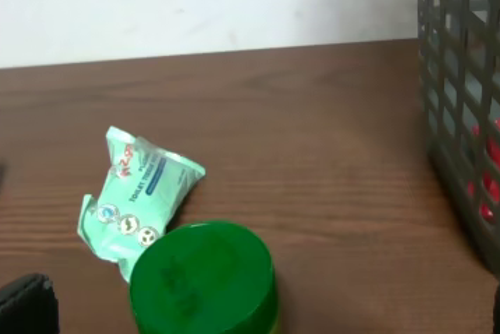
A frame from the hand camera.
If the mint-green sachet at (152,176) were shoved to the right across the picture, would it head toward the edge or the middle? the middle
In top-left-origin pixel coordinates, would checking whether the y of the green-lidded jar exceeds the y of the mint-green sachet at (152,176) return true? yes
